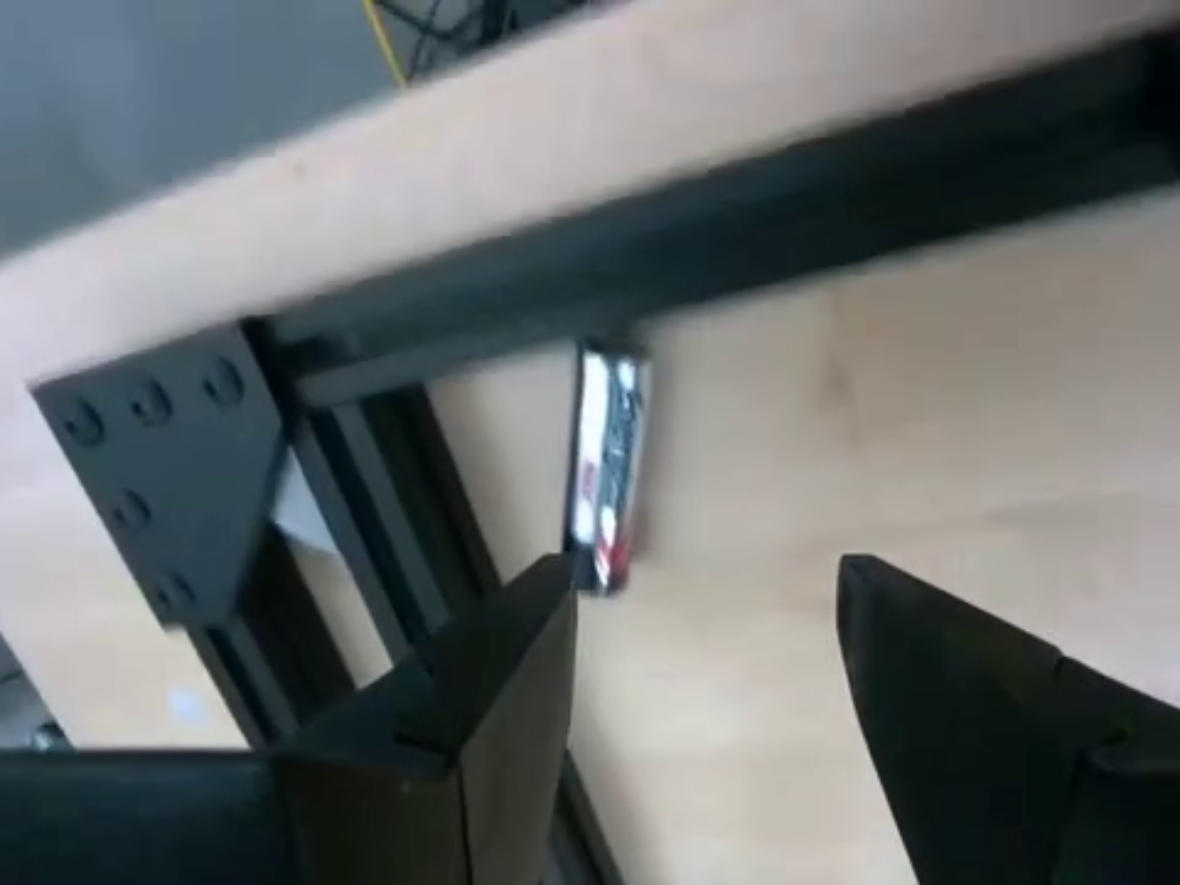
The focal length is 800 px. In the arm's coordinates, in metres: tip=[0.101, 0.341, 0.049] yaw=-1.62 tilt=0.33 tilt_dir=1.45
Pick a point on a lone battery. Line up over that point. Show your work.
Lone battery: pixel (608, 468)
Going straight down, the gripper lands at: (766, 486)
Error right in the image ≈ -0.027 m
Error up in the image ≈ 0.004 m
Image right, in the arm's axes = (cos(yaw), sin(yaw)) = (cos(-1.62), sin(-1.62)) = (-0.049, -0.999)
Image up, in the arm's axes = (-sin(yaw), cos(yaw)) = (0.999, -0.049)
Move = error right × image right + error up × image up = -0.027 × (-0.049, -0.999) + 0.004 × (0.999, -0.049) = (0.005, 0.027) m
Target = tip + move = (0.101, 0.341) + (0.005, 0.027) = (0.106, 0.368) m
Length of the move = √(0.005² + 0.027²) = 0.027 m
Lined up already (within 0.02 m)? 0.027 ≥ 0.02, so no
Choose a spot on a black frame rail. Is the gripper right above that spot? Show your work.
Black frame rail: pixel (778, 210)
Going straight down, the gripper lands at: (766, 486)
Error right in the image ≈ 0.004 m
Error up in the image ≈ 0.049 m
Image right, in the arm's axes = (cos(yaw), sin(yaw)) = (cos(-1.62), sin(-1.62)) = (-0.049, -0.999)
Image up, in the arm's axes = (-sin(yaw), cos(yaw)) = (0.999, -0.049)
Move = error right × image right + error up × image up = 0.004 × (-0.049, -0.999) + 0.049 × (0.999, -0.049) = (0.049, -0.006) m
Target = tip + move = (0.101, 0.341) + (0.049, -0.006) = (0.150, 0.335) m
Length of the move = √(0.049² + (-0.006)²) = 0.049 m
Lined up (within 0.02 m)? 0.049 ≥ 0.02, so no
